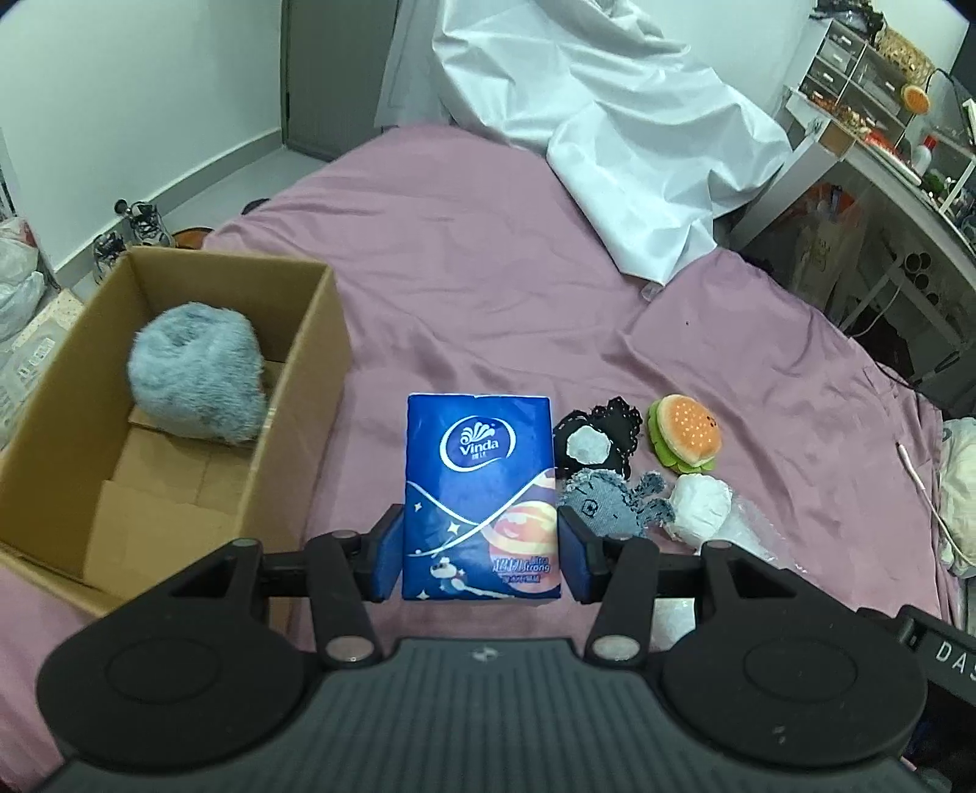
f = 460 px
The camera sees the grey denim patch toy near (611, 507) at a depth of 23.9 centimeters.
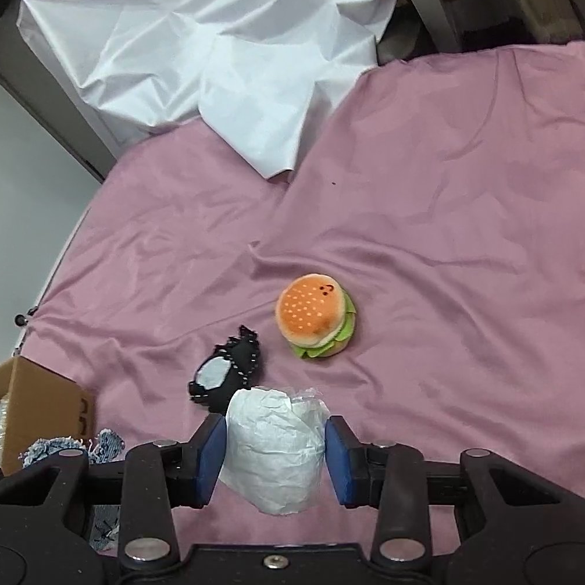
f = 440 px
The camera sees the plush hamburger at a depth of 26.8 centimeters.
